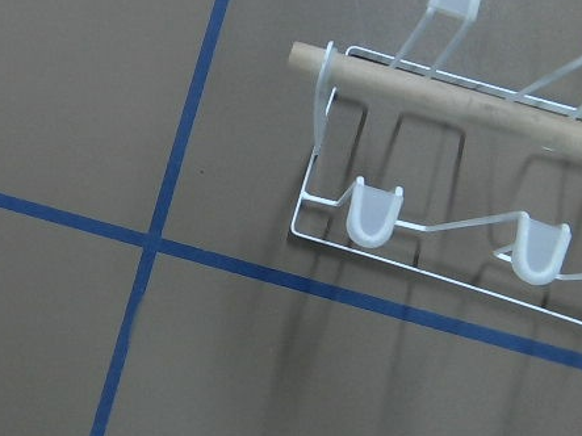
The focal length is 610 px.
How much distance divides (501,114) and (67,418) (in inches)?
13.55

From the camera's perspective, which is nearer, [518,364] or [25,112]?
[518,364]

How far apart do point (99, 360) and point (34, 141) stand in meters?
0.16

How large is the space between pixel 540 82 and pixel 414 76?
202mm

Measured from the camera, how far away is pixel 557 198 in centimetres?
40.3

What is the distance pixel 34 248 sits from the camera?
1.386 ft

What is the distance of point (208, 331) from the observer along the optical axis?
16.25 inches

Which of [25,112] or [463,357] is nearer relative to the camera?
[463,357]

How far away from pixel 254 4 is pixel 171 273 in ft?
0.65

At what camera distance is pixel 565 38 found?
408 millimetres

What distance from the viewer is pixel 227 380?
41.0cm

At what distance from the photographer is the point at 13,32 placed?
43.2 centimetres

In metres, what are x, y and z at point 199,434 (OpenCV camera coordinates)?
(-0.062, 0.145, 0.410)

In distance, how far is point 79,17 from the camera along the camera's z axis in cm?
43.0

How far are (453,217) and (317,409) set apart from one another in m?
0.15

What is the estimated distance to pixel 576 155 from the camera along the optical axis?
240 millimetres

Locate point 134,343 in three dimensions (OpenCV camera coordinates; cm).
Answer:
(-10.7, 8.6, 41.5)

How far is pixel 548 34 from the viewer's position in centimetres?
40.9

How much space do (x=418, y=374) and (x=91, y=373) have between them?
220 mm

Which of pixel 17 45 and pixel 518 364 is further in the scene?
pixel 17 45

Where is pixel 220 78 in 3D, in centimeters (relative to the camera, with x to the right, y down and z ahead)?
(-5.0, -9.8, 42.1)
